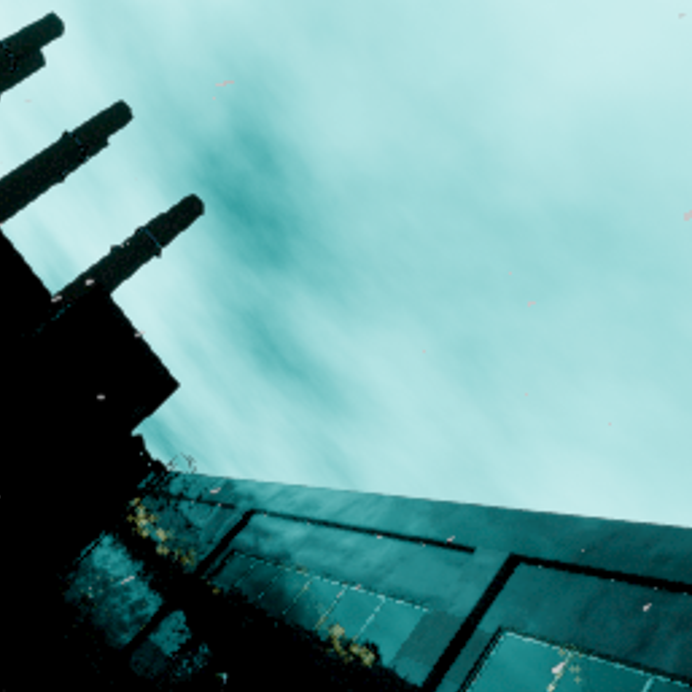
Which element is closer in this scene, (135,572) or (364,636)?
(364,636)

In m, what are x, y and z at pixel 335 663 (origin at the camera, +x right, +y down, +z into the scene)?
(-0.40, 5.76, 18.41)

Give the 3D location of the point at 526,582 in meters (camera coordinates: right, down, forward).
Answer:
(2.93, 3.80, 16.72)

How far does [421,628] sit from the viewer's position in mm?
17182

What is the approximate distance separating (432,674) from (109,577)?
1693 cm

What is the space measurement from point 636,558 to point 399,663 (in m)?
4.51

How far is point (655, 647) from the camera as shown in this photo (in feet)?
45.7

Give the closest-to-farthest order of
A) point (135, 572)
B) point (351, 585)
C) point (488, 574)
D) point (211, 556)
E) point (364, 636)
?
1. point (488, 574)
2. point (364, 636)
3. point (351, 585)
4. point (211, 556)
5. point (135, 572)

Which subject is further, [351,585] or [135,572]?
[135,572]

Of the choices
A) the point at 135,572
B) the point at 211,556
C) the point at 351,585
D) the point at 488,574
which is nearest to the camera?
the point at 488,574

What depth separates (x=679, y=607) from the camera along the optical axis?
14.2m

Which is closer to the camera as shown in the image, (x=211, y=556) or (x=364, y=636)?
(x=364, y=636)

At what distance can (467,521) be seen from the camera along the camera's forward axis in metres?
18.9

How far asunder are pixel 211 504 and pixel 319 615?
9800 millimetres

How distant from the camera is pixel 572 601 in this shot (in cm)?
1566

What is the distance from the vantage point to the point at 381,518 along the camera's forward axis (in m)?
21.2

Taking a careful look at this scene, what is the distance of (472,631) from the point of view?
653 inches

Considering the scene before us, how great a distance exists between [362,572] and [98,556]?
15570 millimetres

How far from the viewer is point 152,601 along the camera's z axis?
2569 cm

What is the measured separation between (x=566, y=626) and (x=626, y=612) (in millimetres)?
1006

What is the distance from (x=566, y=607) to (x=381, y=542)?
5900 mm

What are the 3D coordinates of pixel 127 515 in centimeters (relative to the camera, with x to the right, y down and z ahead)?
(-850, 610, 3422)

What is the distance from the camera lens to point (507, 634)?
1622cm
